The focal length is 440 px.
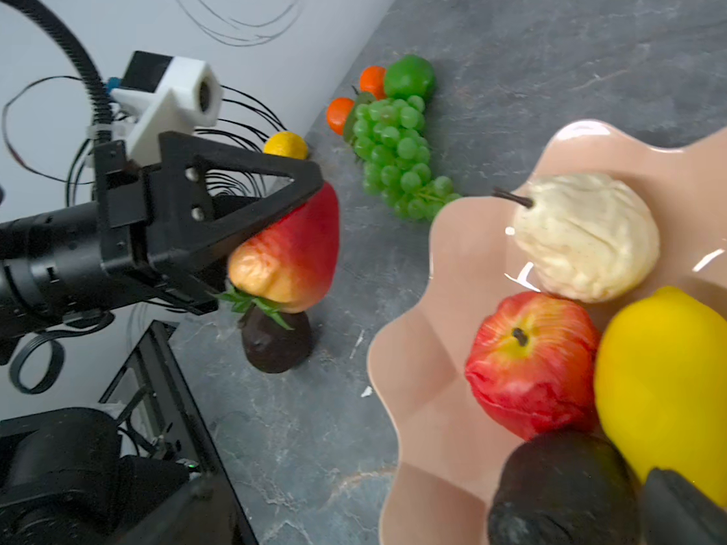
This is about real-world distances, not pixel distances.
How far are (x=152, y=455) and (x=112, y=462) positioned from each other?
12.3cm

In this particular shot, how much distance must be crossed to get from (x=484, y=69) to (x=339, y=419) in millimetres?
345

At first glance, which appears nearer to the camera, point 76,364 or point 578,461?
point 578,461

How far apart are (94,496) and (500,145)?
15.62 inches

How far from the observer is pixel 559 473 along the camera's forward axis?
16.3cm

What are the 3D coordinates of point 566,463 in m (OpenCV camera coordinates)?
(0.081, 0.071, 0.167)

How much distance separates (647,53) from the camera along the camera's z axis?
298 mm

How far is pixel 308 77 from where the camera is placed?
695 millimetres

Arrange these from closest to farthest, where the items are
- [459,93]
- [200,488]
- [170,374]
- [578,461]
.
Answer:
[200,488] → [578,461] → [459,93] → [170,374]

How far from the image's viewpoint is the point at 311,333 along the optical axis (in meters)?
0.436

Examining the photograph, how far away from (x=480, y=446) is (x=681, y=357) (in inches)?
4.82

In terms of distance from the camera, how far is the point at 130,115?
0.893 feet

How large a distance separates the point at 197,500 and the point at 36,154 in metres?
0.619

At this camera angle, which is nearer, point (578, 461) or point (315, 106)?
point (578, 461)

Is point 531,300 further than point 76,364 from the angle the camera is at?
No

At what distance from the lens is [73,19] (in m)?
0.548

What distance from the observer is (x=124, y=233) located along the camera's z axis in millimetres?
221

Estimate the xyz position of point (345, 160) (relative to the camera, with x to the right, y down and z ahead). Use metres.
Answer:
(-0.018, -0.129, 0.537)

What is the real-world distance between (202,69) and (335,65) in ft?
1.555

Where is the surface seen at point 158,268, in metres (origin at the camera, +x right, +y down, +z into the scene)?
(-0.095, -0.003, 0.229)

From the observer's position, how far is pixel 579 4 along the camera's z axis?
371 millimetres

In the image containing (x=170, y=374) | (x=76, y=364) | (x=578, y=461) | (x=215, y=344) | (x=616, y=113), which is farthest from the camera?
(x=76, y=364)

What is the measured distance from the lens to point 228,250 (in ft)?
0.775
